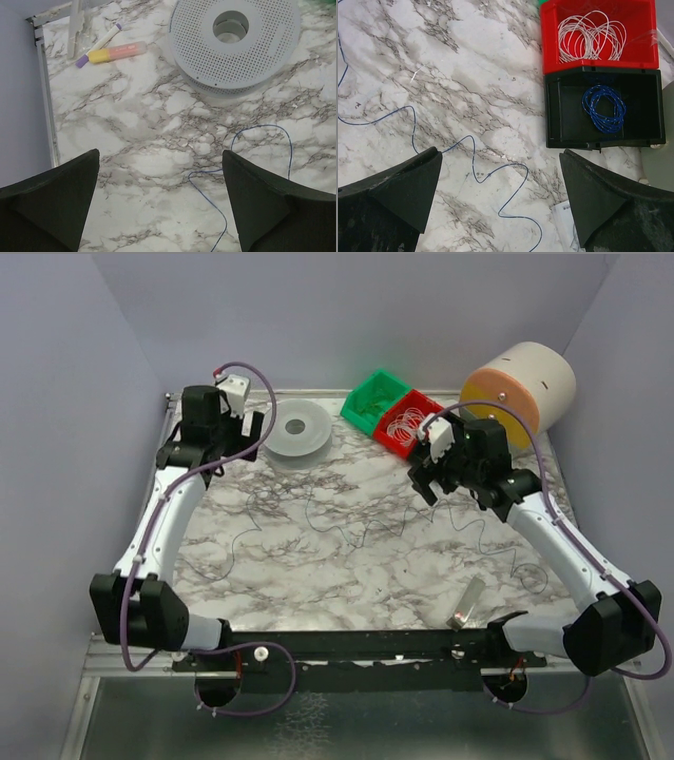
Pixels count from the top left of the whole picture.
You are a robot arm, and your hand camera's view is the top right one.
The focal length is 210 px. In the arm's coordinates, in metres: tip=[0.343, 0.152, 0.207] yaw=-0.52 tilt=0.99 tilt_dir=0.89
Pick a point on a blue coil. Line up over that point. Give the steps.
Blue coil: at (603, 107)
Spot straight below the gripper: (478, 151)
Offset right in the image: about 0.232 m
Offset up in the image: about 0.076 m
Image right, in the arm's axes = (cos(yaw), sin(yaw)) = (cos(-0.52), sin(-0.52)) = (0.868, -0.497)
Image up, in the arm's axes = (-sin(yaw), cos(yaw)) = (0.497, 0.868)
Move = offset right * image right + offset up * image up = 0.232 * (0.868, -0.497) + 0.076 * (0.497, 0.868) = (0.239, -0.049) m
New position = tip + move = (0.343, 0.152) + (0.239, -0.049) = (0.582, 0.103) m
Length of the move = sqrt(0.239^2 + (-0.049)^2) = 0.244 m
Lined up before the move (within 0.02 m)? 0.244 >= 0.02, so no
